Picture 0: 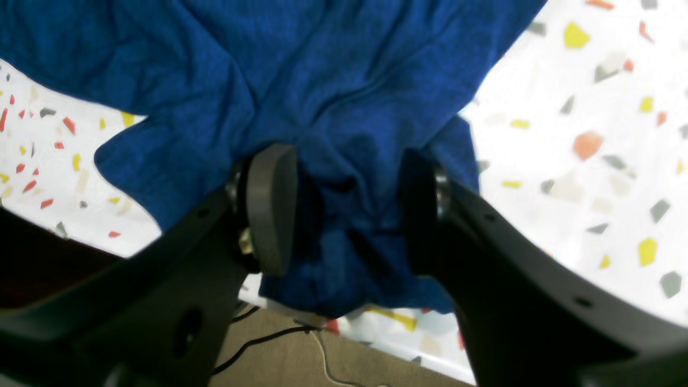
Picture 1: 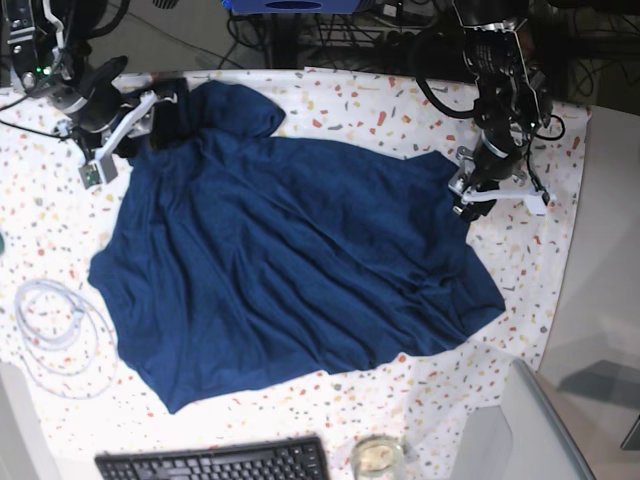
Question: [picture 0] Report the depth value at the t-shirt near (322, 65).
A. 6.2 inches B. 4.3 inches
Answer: A. 6.2 inches

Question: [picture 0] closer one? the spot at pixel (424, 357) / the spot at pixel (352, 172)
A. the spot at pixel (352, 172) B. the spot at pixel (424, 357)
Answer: A. the spot at pixel (352, 172)

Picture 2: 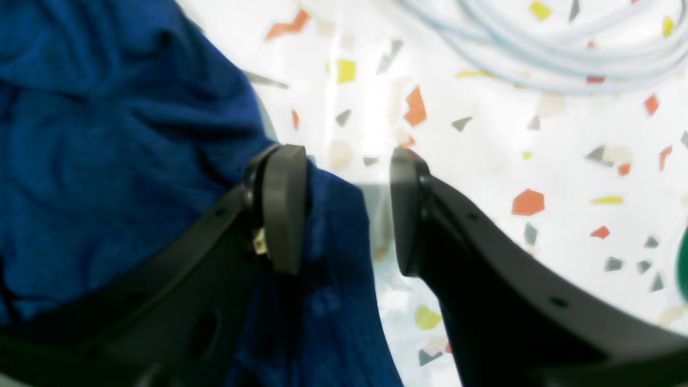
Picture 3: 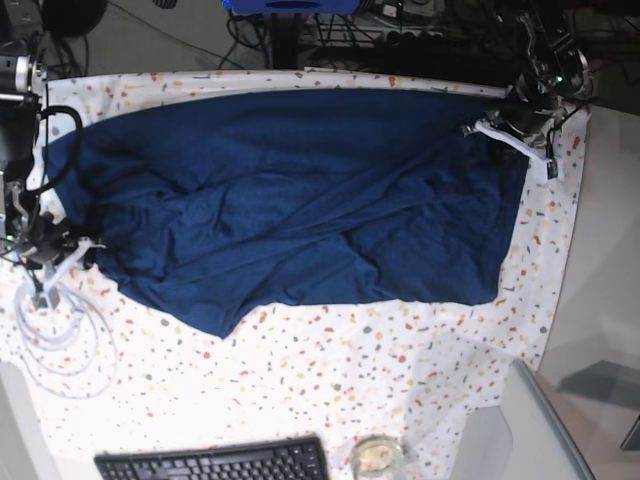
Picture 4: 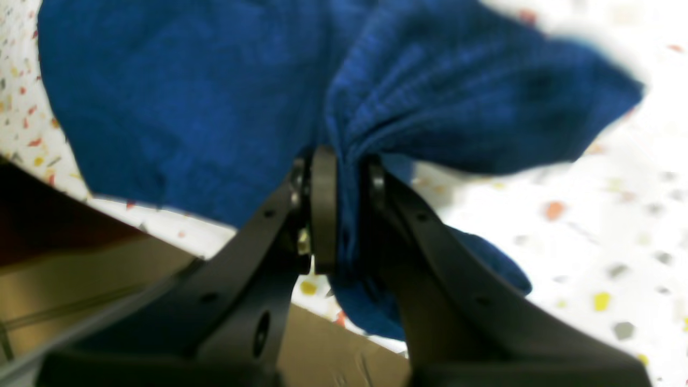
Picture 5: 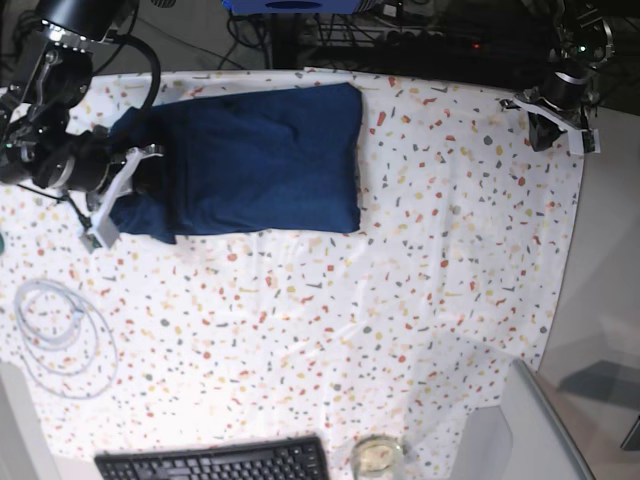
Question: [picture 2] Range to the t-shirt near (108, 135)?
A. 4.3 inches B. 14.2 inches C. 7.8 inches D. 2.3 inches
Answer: A. 4.3 inches

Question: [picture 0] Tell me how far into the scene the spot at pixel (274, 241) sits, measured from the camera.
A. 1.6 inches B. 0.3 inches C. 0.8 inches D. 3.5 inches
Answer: D. 3.5 inches

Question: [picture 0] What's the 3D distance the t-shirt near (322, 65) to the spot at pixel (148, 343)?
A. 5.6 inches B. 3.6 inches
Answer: A. 5.6 inches

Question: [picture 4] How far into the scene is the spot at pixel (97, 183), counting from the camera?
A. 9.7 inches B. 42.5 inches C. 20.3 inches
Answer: A. 9.7 inches

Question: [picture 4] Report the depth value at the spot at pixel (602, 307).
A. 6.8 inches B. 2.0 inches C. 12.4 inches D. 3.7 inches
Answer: A. 6.8 inches

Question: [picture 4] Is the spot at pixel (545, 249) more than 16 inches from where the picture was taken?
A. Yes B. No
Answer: B. No

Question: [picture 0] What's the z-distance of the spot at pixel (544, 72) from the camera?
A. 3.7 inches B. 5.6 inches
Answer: B. 5.6 inches

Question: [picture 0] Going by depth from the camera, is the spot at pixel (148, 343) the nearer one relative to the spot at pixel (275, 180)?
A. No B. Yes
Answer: B. Yes

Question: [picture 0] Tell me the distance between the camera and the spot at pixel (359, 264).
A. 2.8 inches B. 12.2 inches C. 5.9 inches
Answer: C. 5.9 inches

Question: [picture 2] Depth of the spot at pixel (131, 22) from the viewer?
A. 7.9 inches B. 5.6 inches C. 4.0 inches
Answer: C. 4.0 inches

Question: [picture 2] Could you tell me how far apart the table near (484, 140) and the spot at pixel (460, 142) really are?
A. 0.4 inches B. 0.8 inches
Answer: A. 0.4 inches

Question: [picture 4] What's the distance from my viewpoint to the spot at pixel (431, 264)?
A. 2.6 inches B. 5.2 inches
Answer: A. 2.6 inches

